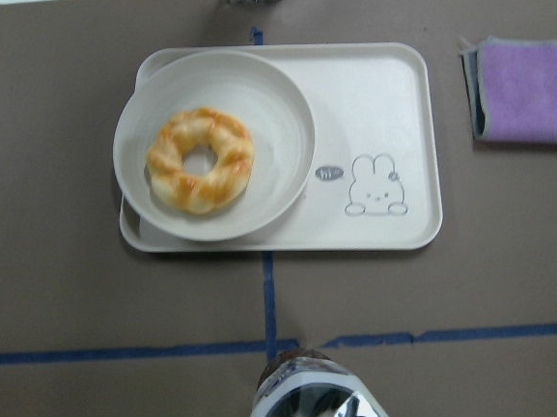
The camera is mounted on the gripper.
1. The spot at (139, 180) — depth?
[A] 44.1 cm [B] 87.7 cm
[A] 44.1 cm
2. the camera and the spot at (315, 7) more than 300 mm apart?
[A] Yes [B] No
[A] Yes
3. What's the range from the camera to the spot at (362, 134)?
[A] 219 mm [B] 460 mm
[B] 460 mm
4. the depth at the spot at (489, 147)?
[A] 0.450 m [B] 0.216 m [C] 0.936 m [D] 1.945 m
[A] 0.450 m
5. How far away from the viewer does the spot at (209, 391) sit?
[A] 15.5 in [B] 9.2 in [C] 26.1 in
[A] 15.5 in
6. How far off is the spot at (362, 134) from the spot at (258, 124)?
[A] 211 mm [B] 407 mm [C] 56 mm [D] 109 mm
[D] 109 mm
